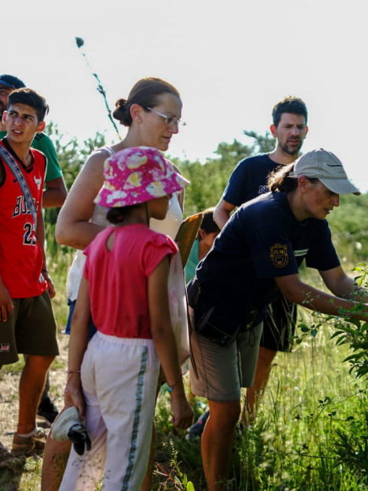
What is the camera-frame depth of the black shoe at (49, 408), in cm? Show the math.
Edge pixels: (40, 399), (58, 413)
Actual size across the line of sight: about 17.2 cm
Size in the image = sqrt((58 - 40)^2 + (413 - 399)^2) = 23 px
Focal length: about 730 px
Depth = focal length * actual size / size in the image = 730 * 17.2 / 23 = 545.9 cm
